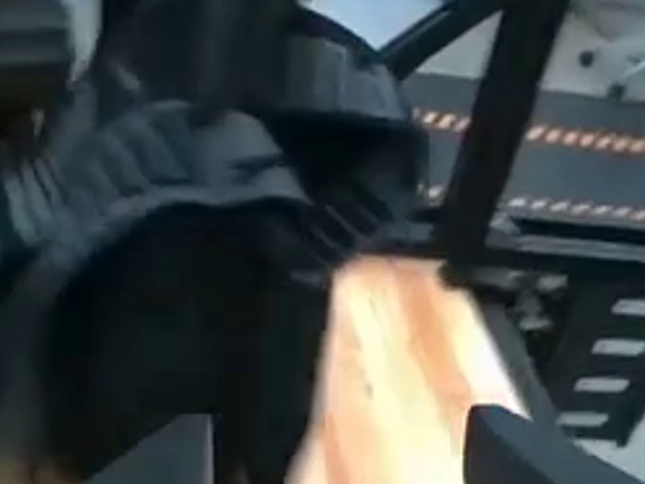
If you stretched a string from the spot at (638, 160) straight to the spot at (331, 368), how long would it be? Report lengths in mm. Roughly is fine.
2634 millimeters

Report the depth value at the spot at (638, 160). Report lengths in mm. Roughly is fine.
2952 millimeters

How far away from the viewer does the spot at (331, 368) sit? Report lengths in mm. Roughly is fine.
567 millimeters

Need depth of the spot at (456, 11) from the camera. Report lengths in mm. Roughly is fine.
584 millimeters

What depth does the camera see the spot at (92, 84) at? Report lengths in mm. Roughly is fine.
285 millimeters

what depth is the spot at (16, 123) at
Report lengths in mm. Roughly is fine.
568 millimeters

How far away from the viewer does the spot at (310, 76) sit? Report lengths in mm. Roughly is fine.
283 millimeters

How far is the spot at (232, 141) from the spot at (92, 84)? Report lengths in mm. Roughly is fine.
56 millimeters

